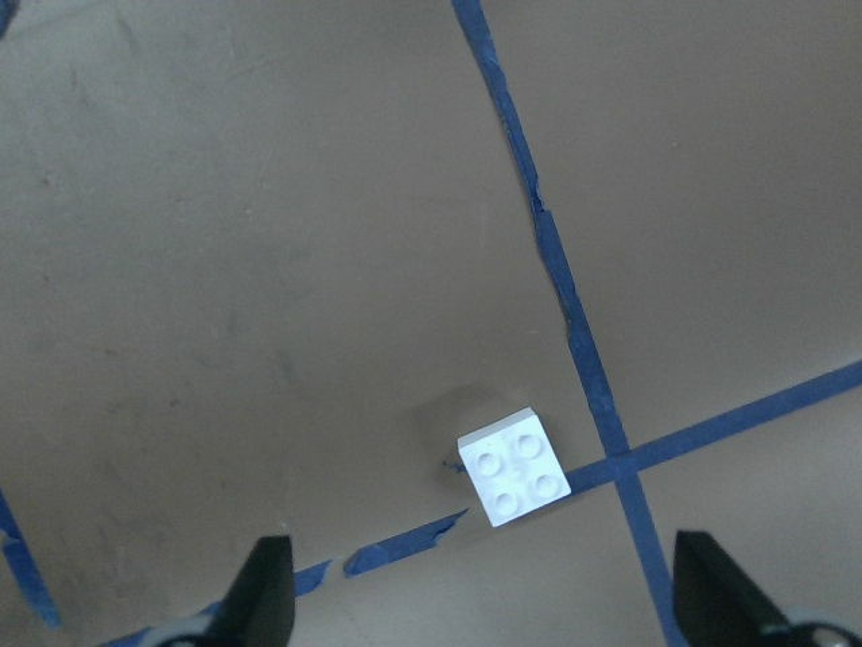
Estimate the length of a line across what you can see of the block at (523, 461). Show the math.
Actual size ≈ 3.1 cm
Endpoints: (474, 484), (551, 449)
Apparent size = √((551 - 474)² + (484 - 449)²) = 85 px
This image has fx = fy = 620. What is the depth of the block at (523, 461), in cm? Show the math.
Depth = focal length × actual size / apparent size = 620 × 3.1 / 85 = 22.6 cm
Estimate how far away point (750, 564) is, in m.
0.26
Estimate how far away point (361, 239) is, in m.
0.24
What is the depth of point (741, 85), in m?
0.23
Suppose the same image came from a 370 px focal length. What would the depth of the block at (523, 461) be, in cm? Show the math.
Depth = focal length × actual size / apparent size = 370 × 3.1 / 85 = 13.5 cm
